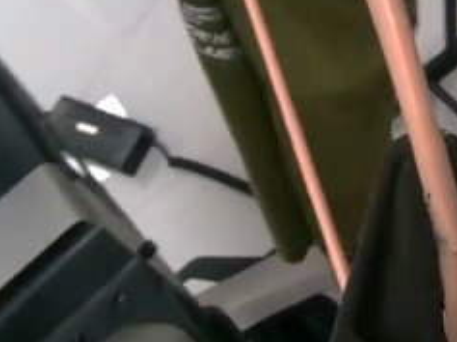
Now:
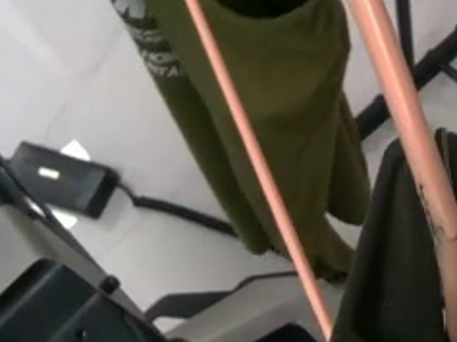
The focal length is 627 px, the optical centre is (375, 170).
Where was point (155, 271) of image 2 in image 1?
[188, 232]
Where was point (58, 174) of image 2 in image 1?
[96, 130]
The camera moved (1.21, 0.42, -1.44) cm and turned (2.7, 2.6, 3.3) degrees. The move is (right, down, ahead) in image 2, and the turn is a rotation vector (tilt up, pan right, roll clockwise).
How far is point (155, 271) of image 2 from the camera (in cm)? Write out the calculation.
In image 1: (188, 232)
Lens distortion: small
With the camera's turn undone = (188, 232) rotated by (-2.7, -2.6, -3.3) degrees = (160, 275)
Shift in x = 160 - 155 = 5 px, too small to triangulate
Depth by eye ≈ 114.7 cm
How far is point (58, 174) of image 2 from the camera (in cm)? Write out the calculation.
In image 1: (96, 130)
Lens distortion: small
With the camera's turn undone = (96, 130) rotated by (-2.7, -2.6, -3.3) degrees = (61, 176)
Shift in x = 61 - 58 = 3 px, too small to triangulate
Depth by eye ≈ 119.7 cm
